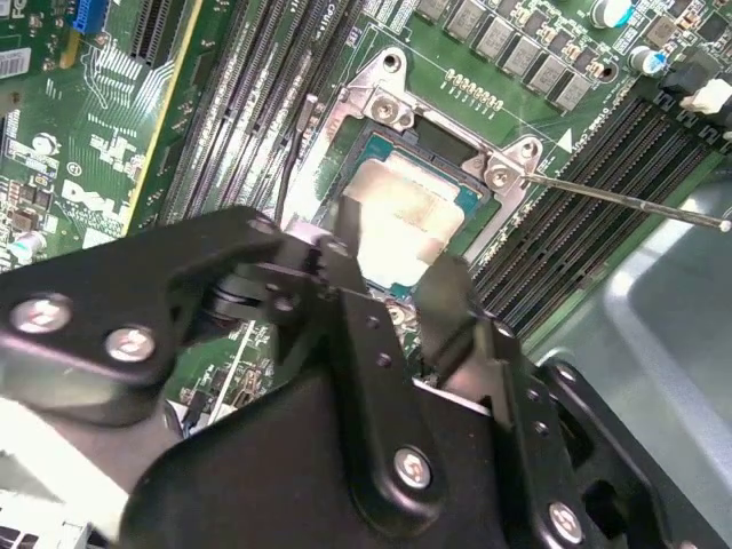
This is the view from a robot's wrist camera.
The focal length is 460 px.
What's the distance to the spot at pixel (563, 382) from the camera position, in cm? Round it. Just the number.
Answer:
11
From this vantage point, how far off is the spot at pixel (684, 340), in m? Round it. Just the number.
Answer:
0.15
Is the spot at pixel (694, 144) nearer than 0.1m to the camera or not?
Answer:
no
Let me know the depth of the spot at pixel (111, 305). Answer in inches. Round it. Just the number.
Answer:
3
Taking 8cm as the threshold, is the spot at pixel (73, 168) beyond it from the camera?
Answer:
yes
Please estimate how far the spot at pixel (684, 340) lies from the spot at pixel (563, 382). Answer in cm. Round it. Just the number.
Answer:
7
